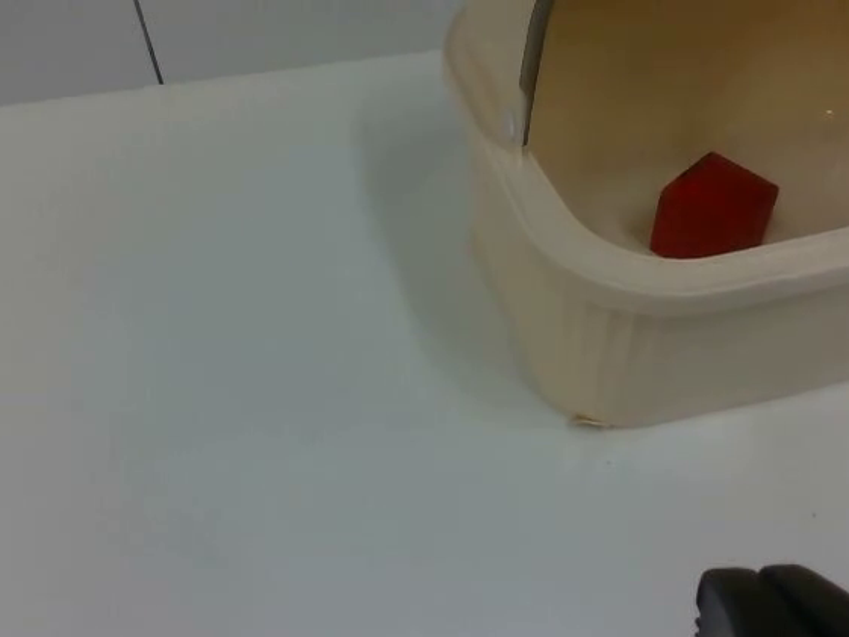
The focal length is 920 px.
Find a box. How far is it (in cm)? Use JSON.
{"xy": [659, 335], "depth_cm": 43.9}
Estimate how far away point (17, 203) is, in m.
0.645
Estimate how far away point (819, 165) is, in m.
0.623
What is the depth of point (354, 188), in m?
0.638
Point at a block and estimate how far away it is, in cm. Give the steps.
Location: (715, 205)
Edges: (660, 196), (767, 226)
Span in the image = √((767 - 660)² + (226 - 196)²) = 111 px
Real span ≈ 6.5 cm
Distance from the camera = focal length · real span / span in the image = 920 · 6.5 / 111 = 53.9 cm
